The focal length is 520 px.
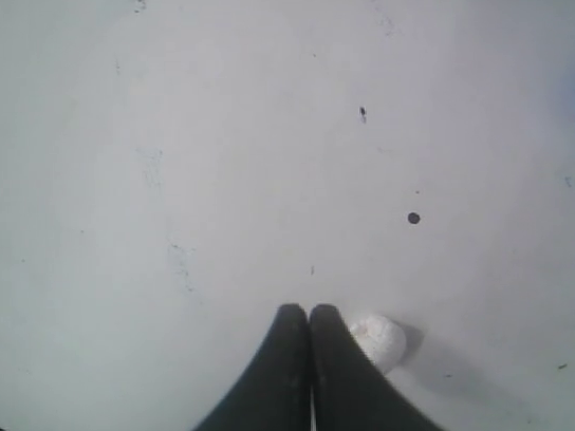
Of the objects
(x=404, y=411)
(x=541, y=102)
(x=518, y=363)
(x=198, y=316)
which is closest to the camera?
(x=404, y=411)

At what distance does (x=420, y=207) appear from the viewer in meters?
0.186

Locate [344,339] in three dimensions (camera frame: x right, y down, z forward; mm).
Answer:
(11, 23, 98)

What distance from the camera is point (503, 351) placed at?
0.190 m

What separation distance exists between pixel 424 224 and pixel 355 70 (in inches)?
2.36

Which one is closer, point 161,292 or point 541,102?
point 541,102

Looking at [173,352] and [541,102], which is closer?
[541,102]

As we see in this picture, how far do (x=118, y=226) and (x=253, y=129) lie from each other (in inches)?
2.96

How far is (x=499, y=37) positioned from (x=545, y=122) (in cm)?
3.1

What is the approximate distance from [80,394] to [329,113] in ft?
0.595

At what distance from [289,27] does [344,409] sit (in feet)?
0.467

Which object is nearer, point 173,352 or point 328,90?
point 328,90

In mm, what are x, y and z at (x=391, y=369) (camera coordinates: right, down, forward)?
(39, 58, 196)

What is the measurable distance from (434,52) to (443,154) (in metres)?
0.034

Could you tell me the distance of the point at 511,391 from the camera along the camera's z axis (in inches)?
7.60

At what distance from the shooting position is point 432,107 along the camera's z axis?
17.6 centimetres

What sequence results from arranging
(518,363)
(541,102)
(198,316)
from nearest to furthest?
(541,102)
(518,363)
(198,316)

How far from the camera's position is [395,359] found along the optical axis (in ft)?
0.636

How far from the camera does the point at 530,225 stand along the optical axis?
0.176m

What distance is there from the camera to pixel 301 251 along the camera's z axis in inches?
8.00

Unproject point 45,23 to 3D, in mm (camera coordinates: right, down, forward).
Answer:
(-96, -76, 210)

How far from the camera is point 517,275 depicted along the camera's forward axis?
0.182m

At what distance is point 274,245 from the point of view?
20.6 cm
